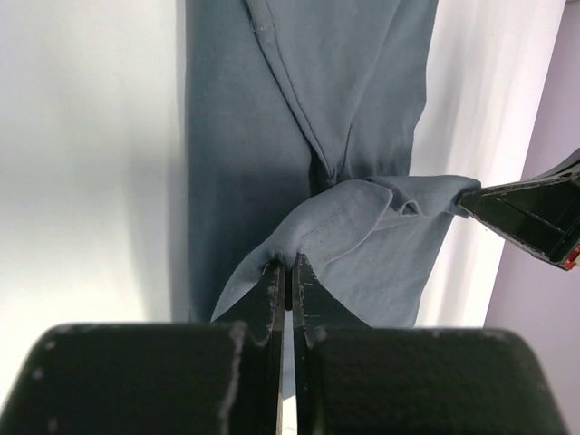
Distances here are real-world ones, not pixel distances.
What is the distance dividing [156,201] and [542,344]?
796mm

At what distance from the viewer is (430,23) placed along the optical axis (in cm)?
28.6

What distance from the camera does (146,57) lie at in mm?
149

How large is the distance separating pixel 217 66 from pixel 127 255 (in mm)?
98

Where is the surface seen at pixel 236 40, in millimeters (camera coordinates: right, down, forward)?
(-27, -86, 167)

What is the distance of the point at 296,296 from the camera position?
0.098m

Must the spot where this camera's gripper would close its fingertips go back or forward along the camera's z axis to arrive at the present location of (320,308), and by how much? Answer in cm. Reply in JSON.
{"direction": "back", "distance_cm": 6.1}

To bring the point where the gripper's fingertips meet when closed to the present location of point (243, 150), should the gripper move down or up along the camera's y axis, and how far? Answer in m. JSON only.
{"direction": "up", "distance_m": 0.054}

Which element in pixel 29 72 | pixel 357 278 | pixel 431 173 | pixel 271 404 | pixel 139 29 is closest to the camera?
pixel 271 404

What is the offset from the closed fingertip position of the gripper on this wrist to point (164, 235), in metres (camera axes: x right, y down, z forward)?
(-0.062, -0.010, 0.026)

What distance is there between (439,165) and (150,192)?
310 millimetres

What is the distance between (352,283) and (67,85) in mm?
211

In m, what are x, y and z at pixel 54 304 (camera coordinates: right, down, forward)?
(-0.101, 0.036, 0.148)

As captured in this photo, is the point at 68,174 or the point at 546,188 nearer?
the point at 68,174

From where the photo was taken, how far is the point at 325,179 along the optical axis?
234 millimetres

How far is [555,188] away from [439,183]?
0.087 m

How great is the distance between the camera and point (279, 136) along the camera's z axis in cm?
20.0

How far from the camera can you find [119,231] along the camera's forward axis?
0.524 feet

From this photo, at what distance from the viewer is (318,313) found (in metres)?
0.085

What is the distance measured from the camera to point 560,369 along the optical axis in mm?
670

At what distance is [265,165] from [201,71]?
58 millimetres

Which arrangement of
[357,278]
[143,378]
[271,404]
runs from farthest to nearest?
1. [357,278]
2. [271,404]
3. [143,378]

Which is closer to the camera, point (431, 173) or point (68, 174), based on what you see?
point (68, 174)

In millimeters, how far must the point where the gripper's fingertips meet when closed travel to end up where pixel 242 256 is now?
58

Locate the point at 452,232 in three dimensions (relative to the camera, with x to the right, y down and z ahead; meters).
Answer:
(0.206, 0.016, 0.454)

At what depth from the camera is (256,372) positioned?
4.7 centimetres
